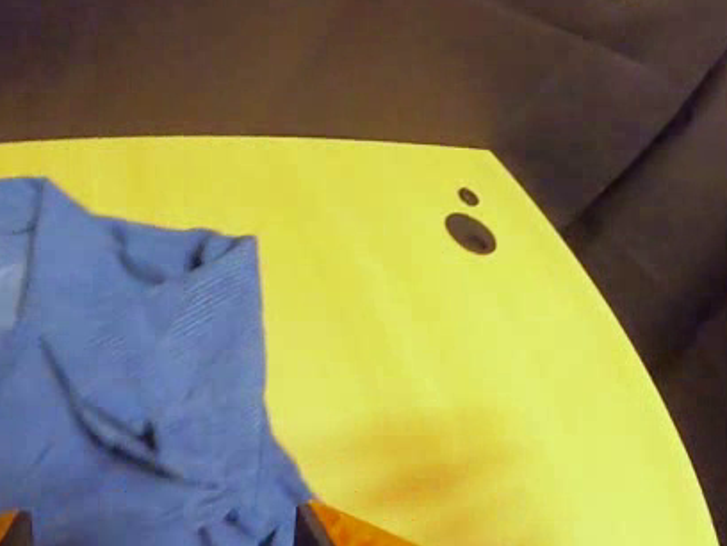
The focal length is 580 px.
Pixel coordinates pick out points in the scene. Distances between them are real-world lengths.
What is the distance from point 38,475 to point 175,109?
0.33m

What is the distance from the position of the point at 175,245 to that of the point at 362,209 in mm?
166

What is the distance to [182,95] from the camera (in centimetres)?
40.5

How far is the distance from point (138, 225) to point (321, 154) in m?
0.20

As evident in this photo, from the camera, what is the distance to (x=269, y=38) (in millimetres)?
378

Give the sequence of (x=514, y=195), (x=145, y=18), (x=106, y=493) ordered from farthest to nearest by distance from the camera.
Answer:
(x=514, y=195) > (x=145, y=18) > (x=106, y=493)

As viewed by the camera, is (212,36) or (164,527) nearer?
(164,527)

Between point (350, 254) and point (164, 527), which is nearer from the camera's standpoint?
point (164, 527)

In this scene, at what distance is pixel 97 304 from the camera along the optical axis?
0.30m

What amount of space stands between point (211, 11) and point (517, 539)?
1.379ft

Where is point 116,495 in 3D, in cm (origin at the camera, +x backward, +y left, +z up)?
(-23.3, 11.1, -12.1)

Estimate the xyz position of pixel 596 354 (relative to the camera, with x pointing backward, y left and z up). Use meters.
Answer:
(-0.454, -0.203, -0.069)

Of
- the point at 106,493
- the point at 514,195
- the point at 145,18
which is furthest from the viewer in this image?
the point at 514,195

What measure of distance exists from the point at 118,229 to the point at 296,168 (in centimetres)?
17.5

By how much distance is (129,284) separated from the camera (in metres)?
0.32

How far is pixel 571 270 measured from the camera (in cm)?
52.0

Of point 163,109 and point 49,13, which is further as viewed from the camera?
point 163,109

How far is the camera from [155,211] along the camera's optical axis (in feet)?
1.24

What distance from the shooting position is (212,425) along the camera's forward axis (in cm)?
27.2

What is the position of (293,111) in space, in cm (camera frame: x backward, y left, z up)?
(-46.3, 5.1, 15.4)

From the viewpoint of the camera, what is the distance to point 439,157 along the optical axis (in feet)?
1.85

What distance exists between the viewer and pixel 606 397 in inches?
16.76

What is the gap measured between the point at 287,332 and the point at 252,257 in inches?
2.22
